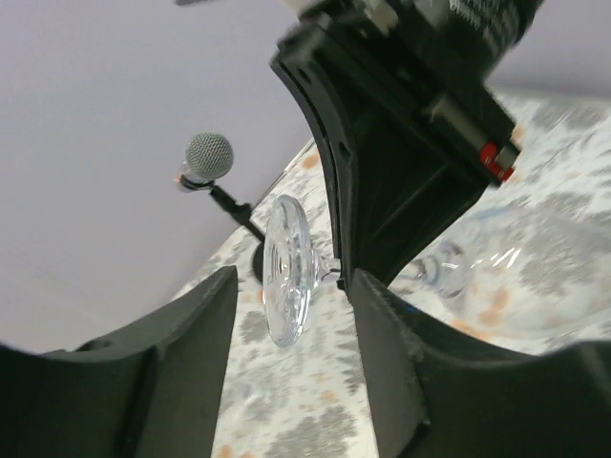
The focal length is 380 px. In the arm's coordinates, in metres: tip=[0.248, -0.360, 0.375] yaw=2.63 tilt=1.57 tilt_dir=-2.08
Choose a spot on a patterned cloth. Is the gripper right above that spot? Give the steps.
Patterned cloth: at (293, 401)
Where the gripper would land: (447, 441)
Error right in the picture ≈ -0.186 m
Error up in the picture ≈ 0.063 m
Picture right, in the arm's axes = (cos(yaw), sin(yaw)) = (cos(2.63), sin(2.63)) = (-0.872, 0.490)
Picture up, in the arm's axes = (-sin(yaw), cos(yaw)) = (-0.490, -0.872)
Move = error right × picture right + error up × picture up = -0.186 × (-0.872, 0.490) + 0.063 × (-0.490, -0.872) = (0.131, -0.146) m
Goal = tip + move = (0.248, -0.360) + (0.131, -0.146) = (0.379, -0.506) m
Distance to move = √(0.131² + (-0.146)²) = 0.196 m
Lined up (within 0.02 m)? 0.196 ≥ 0.02, so no
